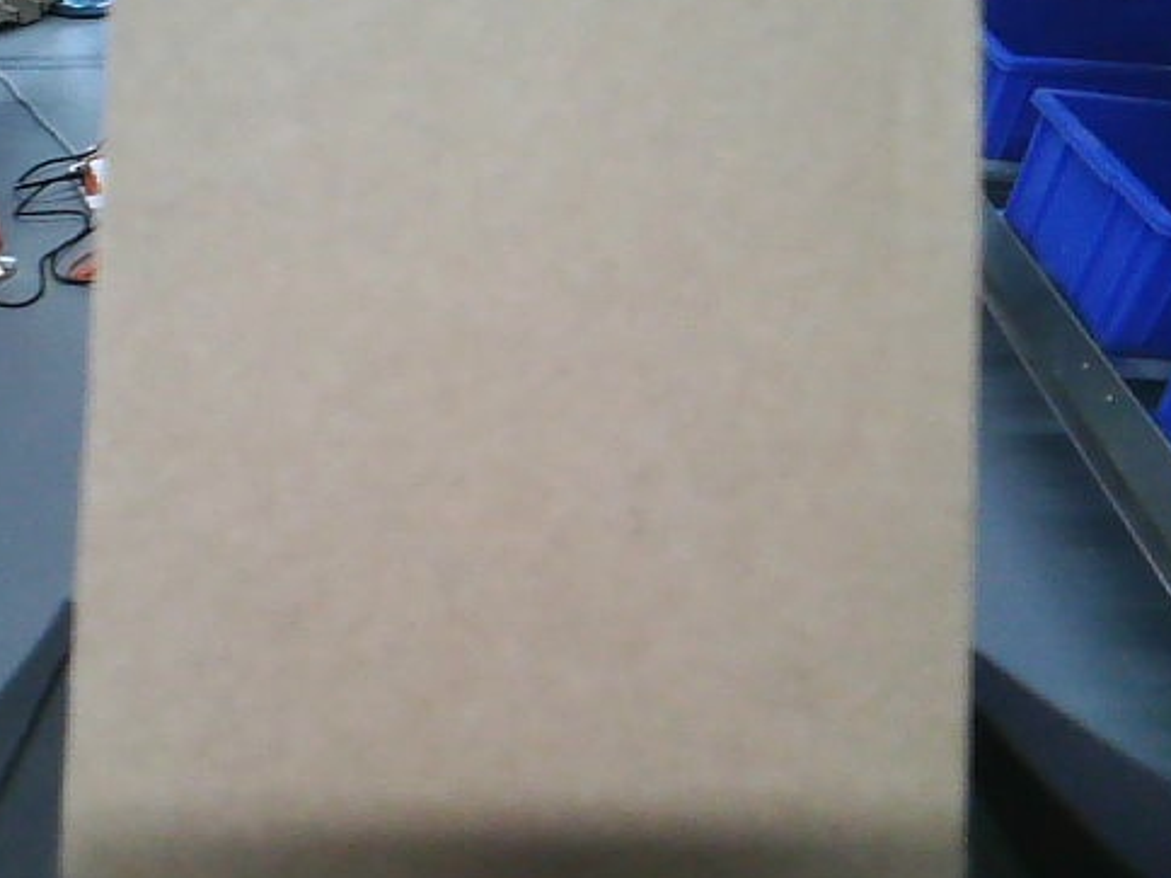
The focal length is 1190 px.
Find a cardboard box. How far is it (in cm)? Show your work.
Pixel: (528, 393)
Edge pixels: (90, 381), (976, 397)
Size in the image = sqrt((976 - 90)^2 + (397 - 381)^2) = 886 px
Actual size: about 5.3 cm
Depth = focal length * actual size / size in the image = 1190 * 5.3 / 886 = 7.1 cm
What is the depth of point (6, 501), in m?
1.420
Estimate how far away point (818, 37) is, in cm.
7.4
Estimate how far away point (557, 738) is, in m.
0.069
